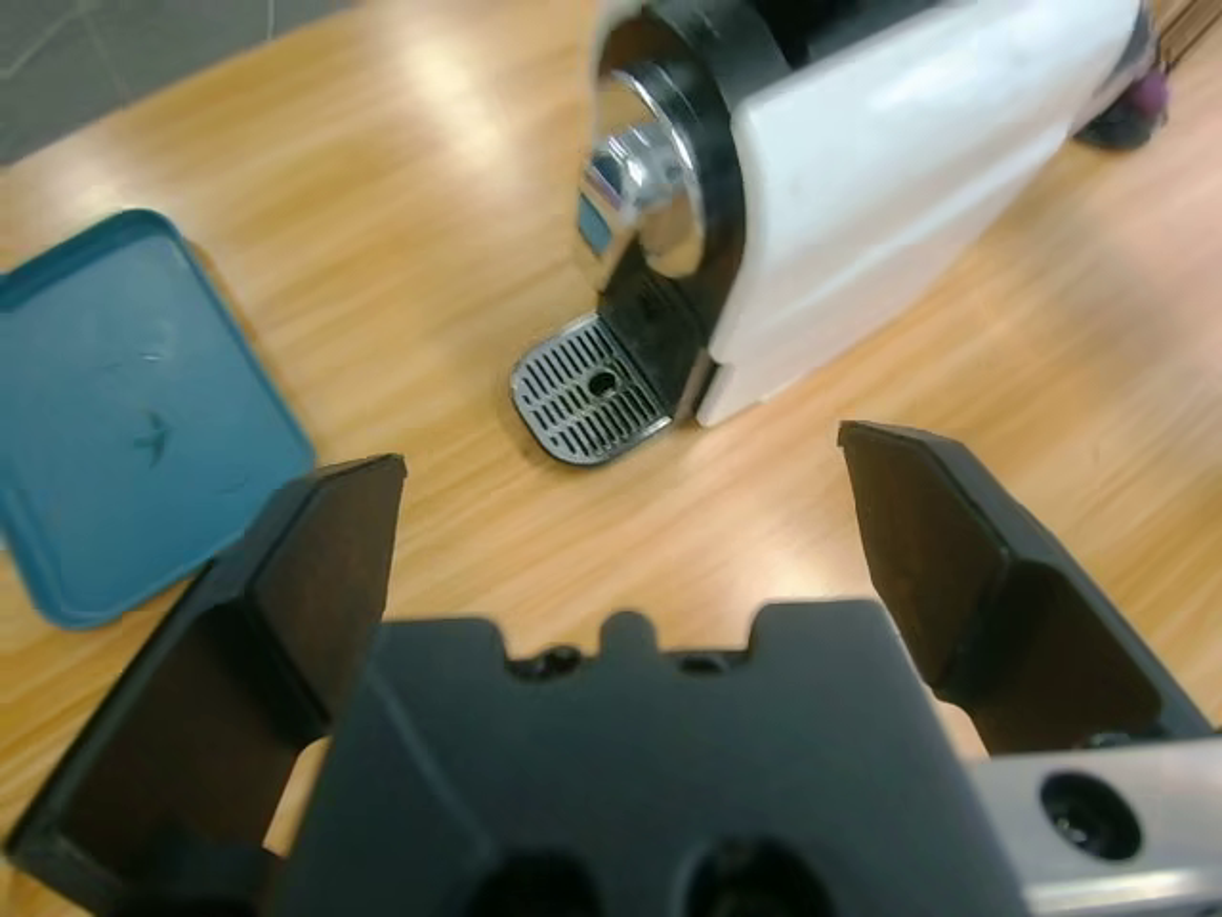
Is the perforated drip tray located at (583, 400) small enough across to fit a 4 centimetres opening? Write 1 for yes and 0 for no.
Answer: 0
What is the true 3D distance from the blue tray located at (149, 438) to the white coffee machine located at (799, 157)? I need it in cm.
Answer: 37.8
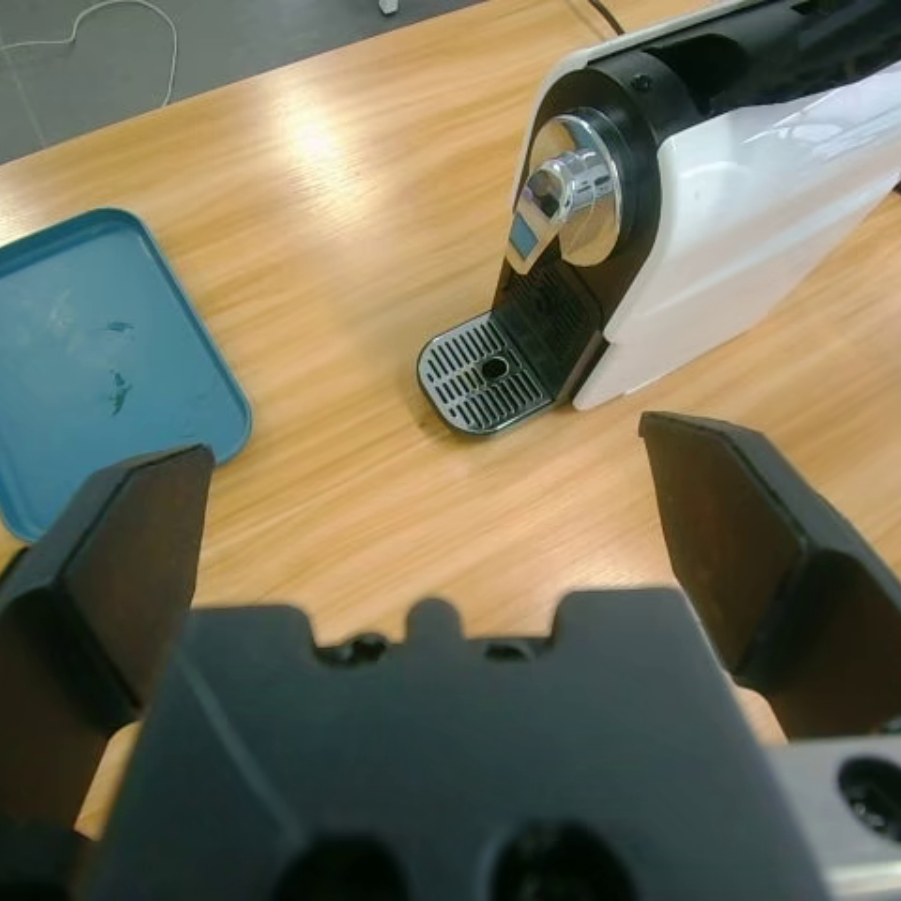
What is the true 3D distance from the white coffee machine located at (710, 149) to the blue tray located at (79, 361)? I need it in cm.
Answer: 40.6
